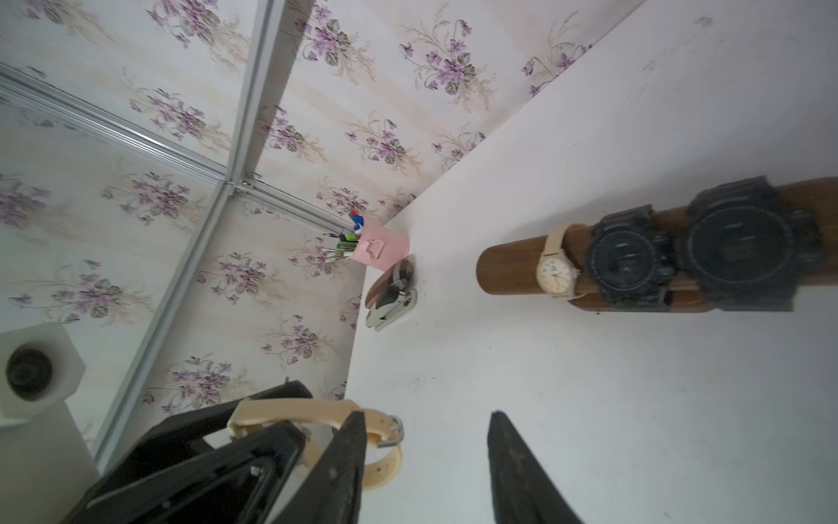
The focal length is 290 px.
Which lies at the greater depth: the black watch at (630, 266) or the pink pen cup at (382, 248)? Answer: the pink pen cup
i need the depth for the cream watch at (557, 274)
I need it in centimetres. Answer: roughly 24.1 centimetres
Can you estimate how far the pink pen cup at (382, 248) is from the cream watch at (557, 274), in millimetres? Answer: roughly 433 millimetres
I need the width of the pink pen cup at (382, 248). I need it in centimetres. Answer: roughly 11.0 centimetres
